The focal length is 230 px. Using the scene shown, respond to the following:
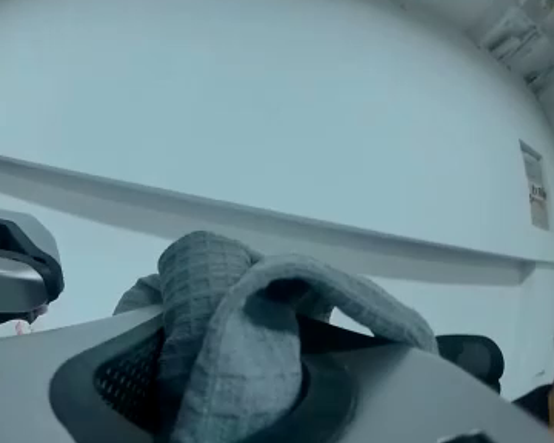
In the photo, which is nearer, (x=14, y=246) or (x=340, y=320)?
(x=14, y=246)

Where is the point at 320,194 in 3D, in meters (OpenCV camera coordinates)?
(0.147, -0.087, 0.787)

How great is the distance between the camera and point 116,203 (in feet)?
2.483

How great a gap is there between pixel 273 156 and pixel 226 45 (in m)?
0.543

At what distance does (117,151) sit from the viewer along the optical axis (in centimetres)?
63.4

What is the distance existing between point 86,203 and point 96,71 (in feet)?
1.876

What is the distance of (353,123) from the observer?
0.868 metres

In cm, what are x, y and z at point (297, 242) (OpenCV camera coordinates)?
(8.1, 8.0, 92.0)

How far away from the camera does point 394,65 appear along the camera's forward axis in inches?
39.20

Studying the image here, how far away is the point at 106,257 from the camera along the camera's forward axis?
28.54 inches

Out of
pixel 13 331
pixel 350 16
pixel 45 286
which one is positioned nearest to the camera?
pixel 45 286

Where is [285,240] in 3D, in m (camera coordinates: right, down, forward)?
(0.033, 0.074, 0.909)

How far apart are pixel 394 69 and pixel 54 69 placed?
63.26 inches

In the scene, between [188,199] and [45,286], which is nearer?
[45,286]

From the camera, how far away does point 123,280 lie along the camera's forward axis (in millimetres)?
733

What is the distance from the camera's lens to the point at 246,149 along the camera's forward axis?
74.7 centimetres

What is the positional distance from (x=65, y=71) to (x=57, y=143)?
0.384 metres

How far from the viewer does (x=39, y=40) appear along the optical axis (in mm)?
560

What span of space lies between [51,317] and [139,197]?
63.5 centimetres

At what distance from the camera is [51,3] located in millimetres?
581

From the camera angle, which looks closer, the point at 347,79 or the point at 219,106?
the point at 219,106

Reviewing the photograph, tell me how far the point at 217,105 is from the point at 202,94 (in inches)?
3.01

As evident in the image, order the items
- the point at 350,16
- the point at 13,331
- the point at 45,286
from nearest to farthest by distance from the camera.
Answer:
1. the point at 45,286
2. the point at 13,331
3. the point at 350,16
